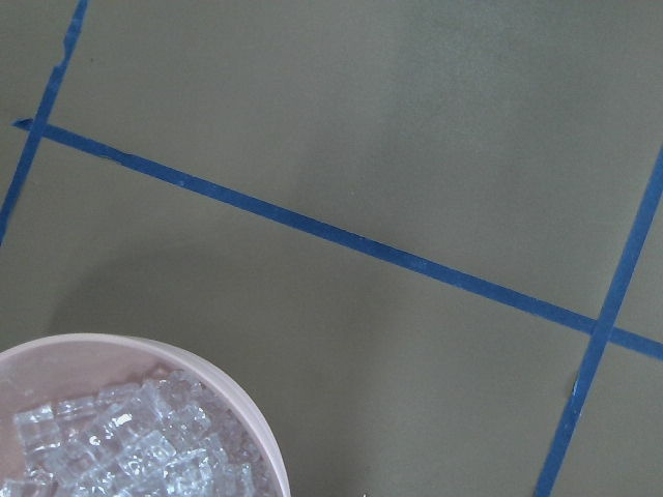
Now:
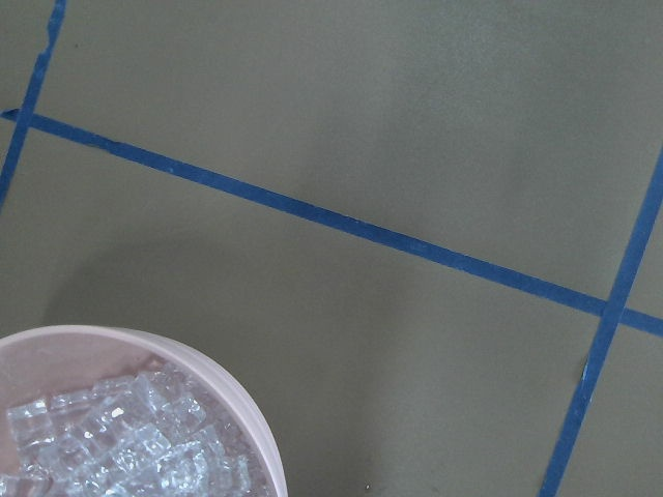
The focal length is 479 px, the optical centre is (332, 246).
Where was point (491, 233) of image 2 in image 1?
[489, 252]
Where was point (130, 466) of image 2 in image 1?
[136, 472]
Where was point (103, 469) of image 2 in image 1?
[108, 475]
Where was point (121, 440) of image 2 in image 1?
[128, 446]
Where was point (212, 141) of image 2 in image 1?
[223, 156]
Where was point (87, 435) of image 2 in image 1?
[93, 441]
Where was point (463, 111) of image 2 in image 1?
[464, 136]
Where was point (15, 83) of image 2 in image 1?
[29, 94]
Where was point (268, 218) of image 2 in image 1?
[275, 233]
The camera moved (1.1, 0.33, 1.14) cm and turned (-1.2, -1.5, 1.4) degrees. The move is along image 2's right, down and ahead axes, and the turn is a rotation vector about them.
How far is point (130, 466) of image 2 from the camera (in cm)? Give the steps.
Same point in image 1: (136, 472)
Lens distortion: small
Without the rotation = (136, 472) rotated by (1.2, 1.5, -1.4) degrees = (158, 462)
Disparity in x = 158 − 130 = 28 px
Pixels from centre = 158 − 332 = -174 px
Depth = (focal length × move right − pixels from centre × move ahead) ÷ disparity = (479 × 1.1 − (-174) × 1.14) ÷ 28 = (526.9 − (-198.36)) ÷ 28 = 725.26 ÷ 28 = 25.9 cm
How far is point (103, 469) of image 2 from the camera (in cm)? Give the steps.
Same point in image 1: (108, 475)
Lens distortion: small
Without the rotation = (108, 475) rotated by (1.2, 1.5, -1.4) degrees = (131, 465)
Disparity in x = 131 − 103 = 28 px
Pixels from centre = 131 − 332 = -201 px
Depth = (focal length × move right − pixels from centre × move ahead) ÷ disparity = (479 × 1.1 − (-201) × 1.14) ÷ 28 = (526.9 − (-229.14)) ÷ 28 = 756.04 ÷ 28 = 27.0 cm
